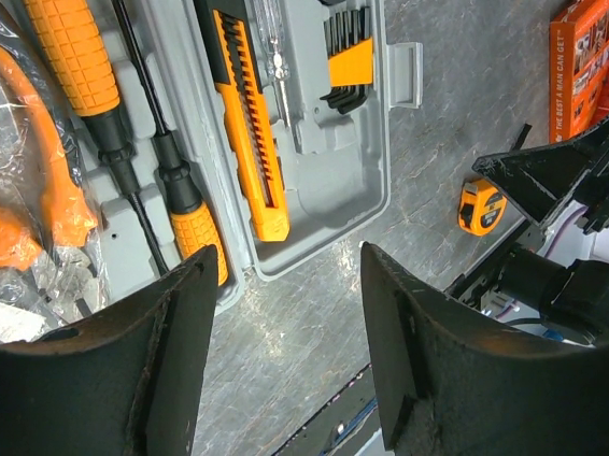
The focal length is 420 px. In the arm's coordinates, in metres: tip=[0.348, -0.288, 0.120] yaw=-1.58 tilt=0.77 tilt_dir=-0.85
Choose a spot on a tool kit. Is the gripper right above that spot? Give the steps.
Tool kit: at (218, 80)
Where the gripper would land: (188, 186)
Error right in the image ≈ 0.020 m
Error up in the image ≈ 0.051 m
Image right, in the arm's axes = (cos(yaw), sin(yaw)) = (cos(-1.58), sin(-1.58)) = (-0.009, -1.000)
Image up, in the arm's axes = (-sin(yaw), cos(yaw)) = (1.000, -0.009)
Move = error right × image right + error up × image up = 0.020 × (-0.009, -1.000) + 0.051 × (1.000, -0.009) = (0.051, -0.020) m
New position = tip + move = (0.348, -0.288) + (0.051, -0.020) = (0.399, -0.308) m
Distance to move = √(0.051² + (-0.020)²) = 0.055 m
Lined up (within 0.02 m)? 0.055 ≥ 0.02, so no
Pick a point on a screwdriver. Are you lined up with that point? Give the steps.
Screwdriver: at (195, 229)
Where the gripper would land: (188, 186)
Error right in the image ≈ 0.000 m
Error up in the image ≈ -0.024 m
Image right, in the arm's axes = (cos(yaw), sin(yaw)) = (cos(-1.58), sin(-1.58)) = (-0.009, -1.000)
Image up, in the arm's axes = (-sin(yaw), cos(yaw)) = (1.000, -0.009)
Move = error right × image right + error up × image up = 0.000 × (-0.009, -1.000) + (-0.024) × (1.000, -0.009) = (-0.024, 0.000) m
New position = tip + move = (0.348, -0.288) + (-0.024, 0.000) = (0.324, -0.288) m
Distance to move = √((-0.024)² + 0.000²) = 0.024 m
Lined up (within 0.02 m)? 0.024 ≥ 0.02, so no
